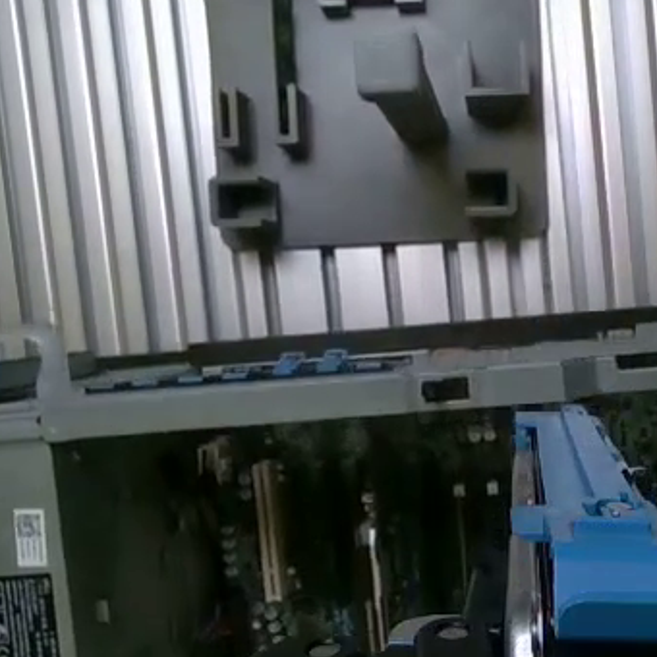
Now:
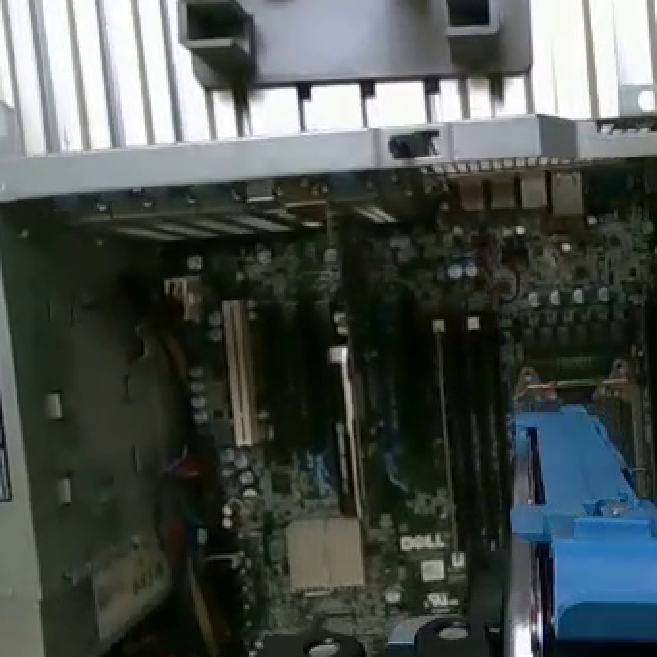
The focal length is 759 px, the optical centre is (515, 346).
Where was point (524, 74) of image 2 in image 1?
[540, 236]
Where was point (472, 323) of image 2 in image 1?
[491, 488]
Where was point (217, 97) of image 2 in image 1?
[244, 257]
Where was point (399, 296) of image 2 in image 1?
[420, 457]
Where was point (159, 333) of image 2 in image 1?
[193, 499]
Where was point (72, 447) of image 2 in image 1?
[117, 641]
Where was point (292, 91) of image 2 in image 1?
[316, 252]
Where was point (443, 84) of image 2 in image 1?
[462, 245]
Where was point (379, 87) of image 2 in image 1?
[400, 249]
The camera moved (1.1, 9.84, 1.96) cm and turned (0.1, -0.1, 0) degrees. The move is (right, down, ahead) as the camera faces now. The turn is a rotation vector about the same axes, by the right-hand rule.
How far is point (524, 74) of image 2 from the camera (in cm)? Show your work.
In image 1: (540, 236)
Lens distortion: small
Corrected for the turn = (540, 236) rotated by (-0.1, 0.1, 0) degrees = (541, 237)
Disparity in y = 237 − 74 = 163 px
Pixels from centre = 237 − 346 = -109 px
Depth = (focal length × move down − pixels from centre × move ahead) / disparity = (759 × 9.84 − (-109) × 1.96) / 163 = (7468.56 − (-213.64)) / 163 = 7682.2 / 163 = 47.1 cm
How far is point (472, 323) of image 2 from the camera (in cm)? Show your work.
In image 1: (491, 488)
Lens distortion: small
Corrected for the turn = (491, 488) rotated by (-0.1, 0.1, 0) degrees = (492, 489)
Disparity in y = 489 − 323 = 166 px
Pixels from centre = 489 − 346 = 143 px
Depth = (focal length × move down − pixels from centre × move ahead) / disparity = (759 × 9.84 − 143 × 1.96) / 166 = (7468.56 − 280.28) / 166 = 7188.28 / 166 = 43.3 cm
